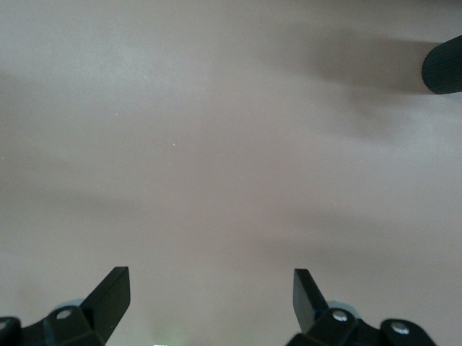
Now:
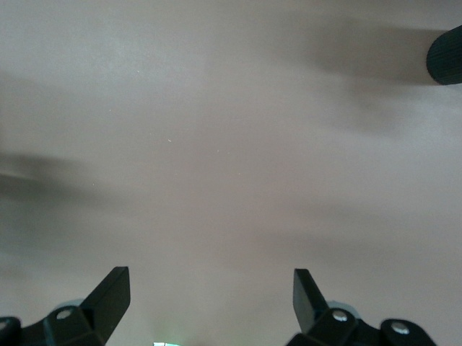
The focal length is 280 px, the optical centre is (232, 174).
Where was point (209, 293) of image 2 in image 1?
[210, 295]
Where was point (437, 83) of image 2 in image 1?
[432, 93]
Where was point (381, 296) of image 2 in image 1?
[379, 300]
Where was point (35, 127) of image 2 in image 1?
[42, 130]
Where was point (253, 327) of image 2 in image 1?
[252, 330]
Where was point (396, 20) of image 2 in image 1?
[393, 32]
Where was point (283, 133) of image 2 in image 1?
[284, 139]
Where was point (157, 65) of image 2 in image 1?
[163, 71]
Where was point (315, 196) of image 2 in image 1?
[314, 200]
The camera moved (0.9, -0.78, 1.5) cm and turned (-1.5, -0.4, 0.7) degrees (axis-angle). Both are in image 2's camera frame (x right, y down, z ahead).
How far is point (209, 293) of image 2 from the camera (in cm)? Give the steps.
In image 1: (210, 295)
Lens distortion: small
Corrected for the turn = (210, 295) rotated by (1.5, 0.4, -0.7) degrees = (214, 287)
Disparity in y = 287 - 293 = -6 px, too small to triangulate
Depth by eye ≈ 62.3 cm
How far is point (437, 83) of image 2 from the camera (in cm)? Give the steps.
In image 1: (432, 93)
Lens distortion: small
Corrected for the turn = (432, 93) rotated by (1.5, 0.4, -0.7) degrees = (436, 82)
Disparity in x = 436 - 437 = -1 px, too small to triangulate
Depth by eye ≈ 52.8 cm
